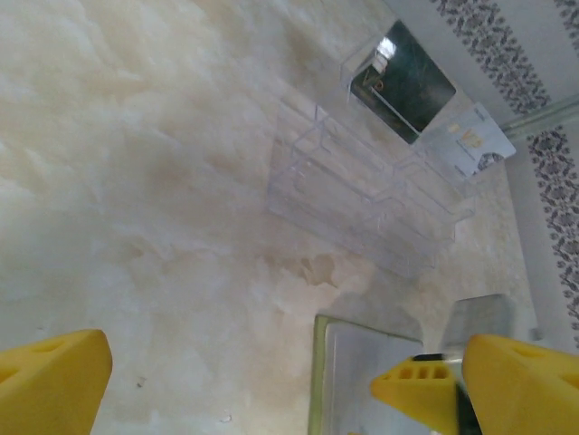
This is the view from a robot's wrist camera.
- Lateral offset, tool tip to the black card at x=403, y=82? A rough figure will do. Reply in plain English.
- 8cm to the right to line up with the black card at x=403, y=82.
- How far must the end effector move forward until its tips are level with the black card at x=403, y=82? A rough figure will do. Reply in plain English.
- It's 21cm.
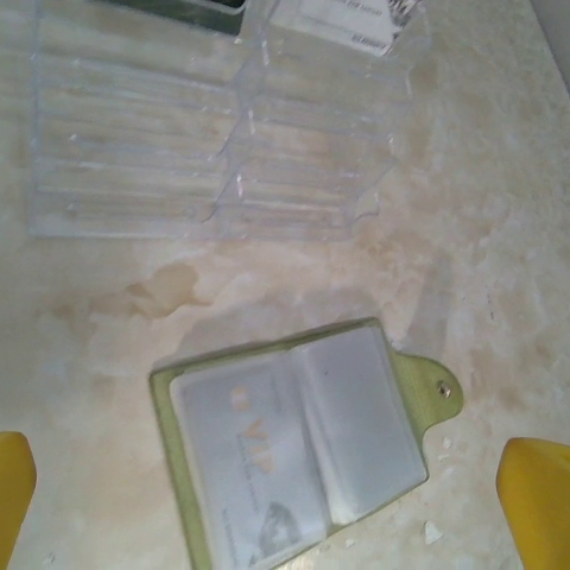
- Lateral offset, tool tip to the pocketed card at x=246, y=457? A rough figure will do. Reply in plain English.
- 1cm to the left to line up with the pocketed card at x=246, y=457.
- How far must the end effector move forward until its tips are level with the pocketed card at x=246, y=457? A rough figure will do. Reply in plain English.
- It's 10cm.
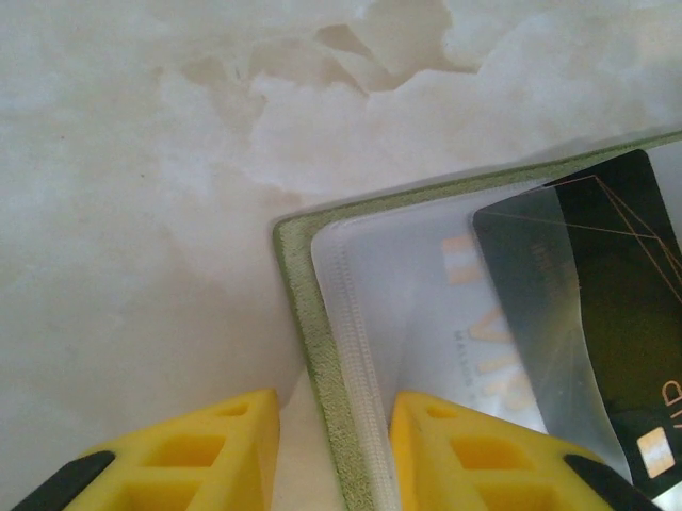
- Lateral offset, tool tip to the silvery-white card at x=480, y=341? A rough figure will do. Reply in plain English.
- 4cm to the right to line up with the silvery-white card at x=480, y=341.
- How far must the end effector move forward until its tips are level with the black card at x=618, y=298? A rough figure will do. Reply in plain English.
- It's 2cm.
